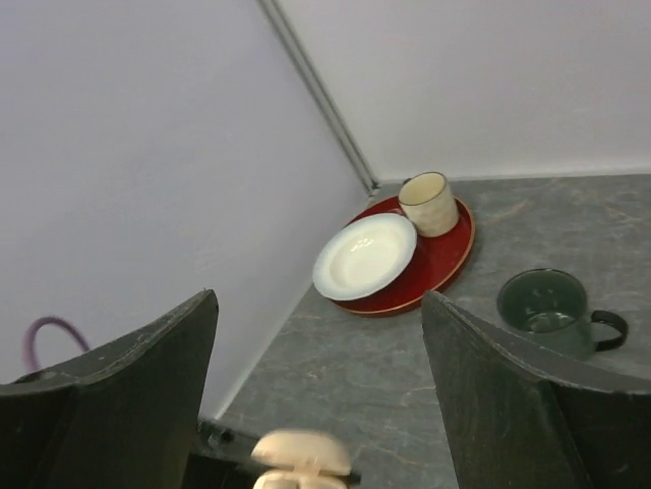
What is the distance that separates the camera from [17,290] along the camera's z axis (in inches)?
21.04

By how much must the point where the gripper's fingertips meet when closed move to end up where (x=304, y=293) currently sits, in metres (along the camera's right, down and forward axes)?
(-0.037, 0.078, 0.665)

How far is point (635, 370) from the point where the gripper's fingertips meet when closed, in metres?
0.447

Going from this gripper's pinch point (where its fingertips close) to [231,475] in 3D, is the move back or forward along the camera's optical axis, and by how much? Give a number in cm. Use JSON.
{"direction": "forward", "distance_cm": 9.5}

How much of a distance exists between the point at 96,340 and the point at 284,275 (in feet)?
1.215

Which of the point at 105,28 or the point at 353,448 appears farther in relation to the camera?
the point at 105,28

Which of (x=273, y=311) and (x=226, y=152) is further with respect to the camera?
(x=273, y=311)

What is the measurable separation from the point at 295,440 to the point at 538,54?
63.8 cm

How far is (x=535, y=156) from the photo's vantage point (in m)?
0.709

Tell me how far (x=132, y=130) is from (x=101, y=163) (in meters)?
0.072

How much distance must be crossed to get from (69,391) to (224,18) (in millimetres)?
791

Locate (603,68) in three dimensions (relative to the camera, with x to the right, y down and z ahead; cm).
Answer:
(39.5, -24.9, 55.5)

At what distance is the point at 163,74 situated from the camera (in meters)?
0.646

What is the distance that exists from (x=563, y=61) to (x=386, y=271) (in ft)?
1.348

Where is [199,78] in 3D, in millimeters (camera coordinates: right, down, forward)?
(-216, -290, 689)

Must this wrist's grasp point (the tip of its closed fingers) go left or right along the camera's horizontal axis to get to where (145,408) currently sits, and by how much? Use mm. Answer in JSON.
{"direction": "left", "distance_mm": 38}

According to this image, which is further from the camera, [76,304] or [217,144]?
[217,144]

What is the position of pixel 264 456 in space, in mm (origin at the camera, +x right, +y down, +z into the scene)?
(-31, 110, 206)

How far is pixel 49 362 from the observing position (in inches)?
22.43

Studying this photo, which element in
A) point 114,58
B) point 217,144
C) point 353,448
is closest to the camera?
point 353,448

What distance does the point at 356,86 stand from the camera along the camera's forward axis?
0.816 metres

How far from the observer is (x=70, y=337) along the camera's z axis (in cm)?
58.5

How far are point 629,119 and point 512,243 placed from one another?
0.800 ft

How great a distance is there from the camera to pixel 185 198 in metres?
0.689

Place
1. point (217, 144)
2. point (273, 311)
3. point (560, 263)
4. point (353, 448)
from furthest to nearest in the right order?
point (273, 311) > point (217, 144) > point (560, 263) > point (353, 448)

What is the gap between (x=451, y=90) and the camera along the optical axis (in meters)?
0.708

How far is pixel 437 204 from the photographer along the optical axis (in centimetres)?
66.8
